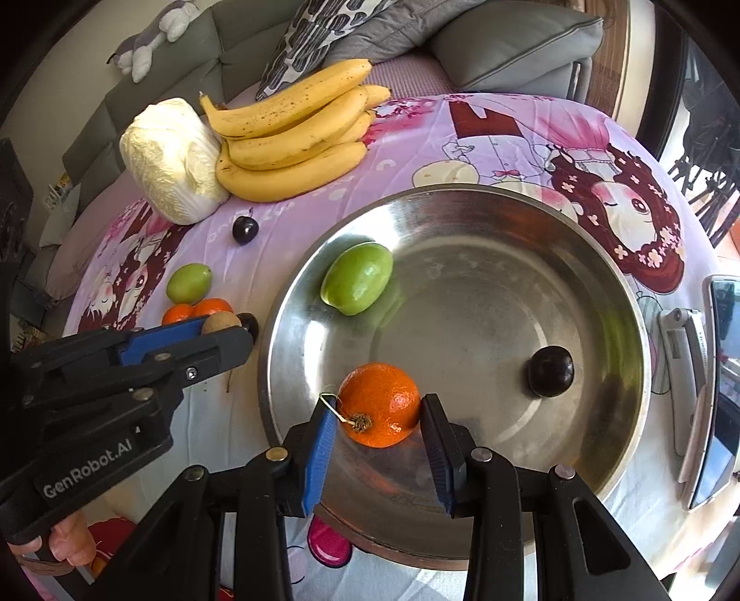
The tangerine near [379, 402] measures 3.4 centimetres across.
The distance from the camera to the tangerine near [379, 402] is 10.9 centimetres.
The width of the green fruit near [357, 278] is 3.7 centimetres.
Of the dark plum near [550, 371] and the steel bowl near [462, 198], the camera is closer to the dark plum.
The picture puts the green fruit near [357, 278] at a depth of 17.3 centimetres.
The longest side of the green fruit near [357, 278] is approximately 5.3 centimetres.
